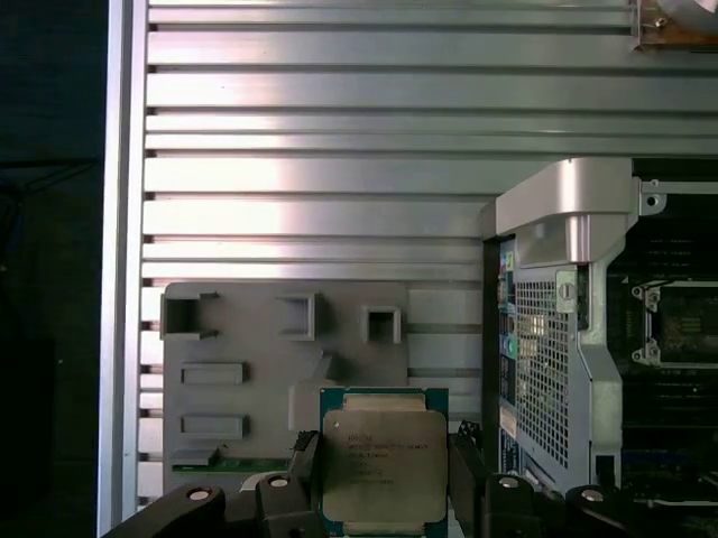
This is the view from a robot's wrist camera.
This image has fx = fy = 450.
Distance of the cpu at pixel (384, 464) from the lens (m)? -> 0.151 m
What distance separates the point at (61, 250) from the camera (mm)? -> 1246 mm
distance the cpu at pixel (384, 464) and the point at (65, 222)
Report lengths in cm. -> 139.7 cm
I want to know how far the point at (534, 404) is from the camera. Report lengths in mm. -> 308 mm
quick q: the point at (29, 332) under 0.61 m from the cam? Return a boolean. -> False
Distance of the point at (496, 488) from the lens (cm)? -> 10.9 cm
